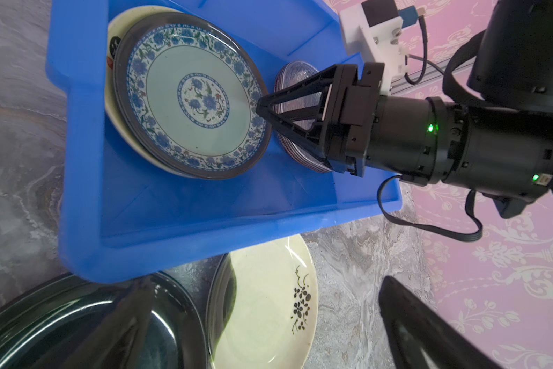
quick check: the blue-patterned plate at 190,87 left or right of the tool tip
left
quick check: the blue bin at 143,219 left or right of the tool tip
left
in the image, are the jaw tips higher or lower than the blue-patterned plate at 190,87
lower
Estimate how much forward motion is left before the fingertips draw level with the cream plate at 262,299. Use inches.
3.8 inches
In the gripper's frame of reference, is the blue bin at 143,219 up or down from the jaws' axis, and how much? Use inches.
1.5 inches down
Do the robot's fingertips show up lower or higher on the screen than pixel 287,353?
higher
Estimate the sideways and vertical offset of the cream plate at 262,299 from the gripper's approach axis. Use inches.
0.1 inches left, 6.0 inches down
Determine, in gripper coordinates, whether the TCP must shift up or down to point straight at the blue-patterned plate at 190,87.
up
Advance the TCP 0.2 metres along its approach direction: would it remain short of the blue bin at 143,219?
nope
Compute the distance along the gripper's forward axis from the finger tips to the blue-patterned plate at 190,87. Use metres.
0.164 metres
